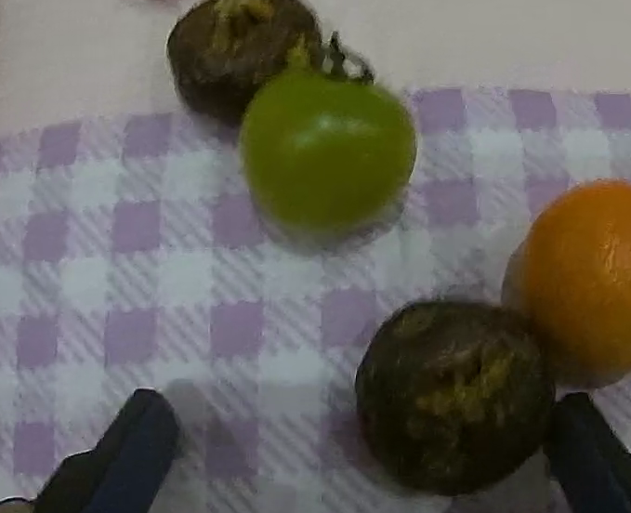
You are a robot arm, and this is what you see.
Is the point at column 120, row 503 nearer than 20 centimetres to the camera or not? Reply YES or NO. YES
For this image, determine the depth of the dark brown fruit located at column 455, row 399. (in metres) 0.102 metres
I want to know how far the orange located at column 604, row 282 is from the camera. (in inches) 4.0 inches
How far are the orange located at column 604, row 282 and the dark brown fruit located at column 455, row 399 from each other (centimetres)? 3.7 centimetres
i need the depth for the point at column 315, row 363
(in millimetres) 129 millimetres
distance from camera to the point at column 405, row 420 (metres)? 0.105 metres
